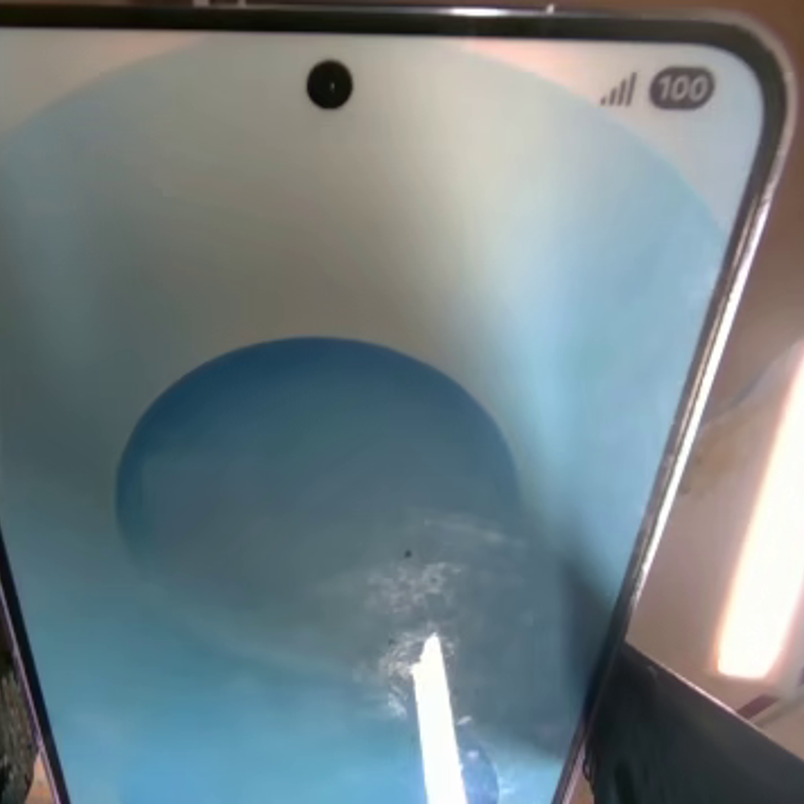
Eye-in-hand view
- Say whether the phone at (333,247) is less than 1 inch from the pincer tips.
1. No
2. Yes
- 1
